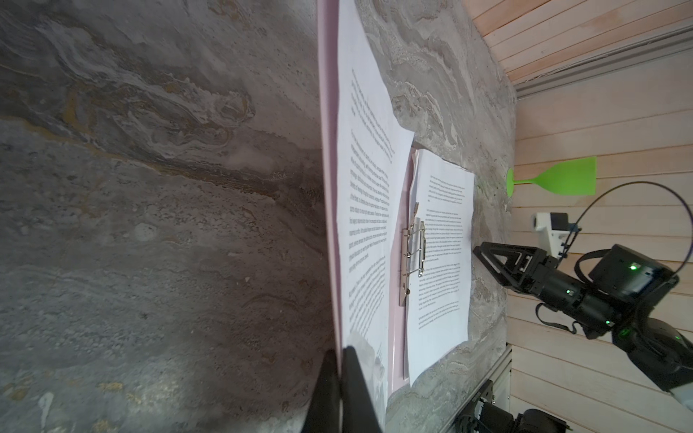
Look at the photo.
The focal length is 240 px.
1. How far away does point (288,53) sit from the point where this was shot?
Around 20.4 centimetres.
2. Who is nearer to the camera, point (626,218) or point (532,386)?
That would be point (626,218).
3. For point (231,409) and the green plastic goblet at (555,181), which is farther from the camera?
The green plastic goblet at (555,181), I'd say.
